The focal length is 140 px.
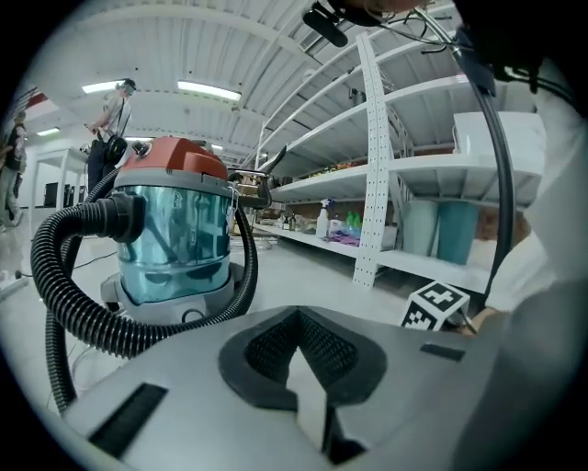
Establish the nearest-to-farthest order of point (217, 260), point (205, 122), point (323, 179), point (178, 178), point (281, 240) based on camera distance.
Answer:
point (178, 178), point (217, 260), point (323, 179), point (281, 240), point (205, 122)

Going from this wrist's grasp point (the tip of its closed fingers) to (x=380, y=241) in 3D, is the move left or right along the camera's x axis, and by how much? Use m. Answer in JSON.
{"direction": "right", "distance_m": 0.376}

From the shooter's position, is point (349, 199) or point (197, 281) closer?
point (197, 281)

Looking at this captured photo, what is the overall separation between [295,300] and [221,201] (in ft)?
1.319

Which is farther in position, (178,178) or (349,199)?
(349,199)

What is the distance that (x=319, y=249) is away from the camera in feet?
4.788

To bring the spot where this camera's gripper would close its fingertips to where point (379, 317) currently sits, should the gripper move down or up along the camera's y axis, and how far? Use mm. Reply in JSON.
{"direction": "down", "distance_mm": 222}

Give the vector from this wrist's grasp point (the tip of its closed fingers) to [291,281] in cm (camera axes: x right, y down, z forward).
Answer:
(-3.5, 15.4, 54.0)

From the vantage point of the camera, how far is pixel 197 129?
313.0 centimetres

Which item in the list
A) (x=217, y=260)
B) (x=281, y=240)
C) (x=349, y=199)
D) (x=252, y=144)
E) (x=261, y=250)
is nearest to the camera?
(x=217, y=260)

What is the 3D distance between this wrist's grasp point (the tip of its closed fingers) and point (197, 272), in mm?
249

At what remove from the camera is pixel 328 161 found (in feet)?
4.905

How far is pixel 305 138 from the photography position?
1.032m

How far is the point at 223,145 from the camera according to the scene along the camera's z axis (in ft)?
13.551

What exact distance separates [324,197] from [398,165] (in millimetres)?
1045

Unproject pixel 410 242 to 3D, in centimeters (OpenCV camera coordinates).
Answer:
(65.8, 2.6, 68.1)

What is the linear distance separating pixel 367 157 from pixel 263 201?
110.8cm

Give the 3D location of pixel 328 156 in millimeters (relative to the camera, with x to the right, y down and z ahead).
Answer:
(339, -889, 1376)

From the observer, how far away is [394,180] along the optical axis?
0.652 meters

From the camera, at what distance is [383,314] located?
41.8cm

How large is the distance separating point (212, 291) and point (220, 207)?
0.188 meters

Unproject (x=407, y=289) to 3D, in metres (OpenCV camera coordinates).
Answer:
(0.592, 0.277, 0.609)

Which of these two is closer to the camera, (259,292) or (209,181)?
(209,181)

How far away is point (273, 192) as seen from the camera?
1506 mm

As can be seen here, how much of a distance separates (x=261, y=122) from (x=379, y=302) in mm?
4310

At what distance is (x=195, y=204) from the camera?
0.728ft
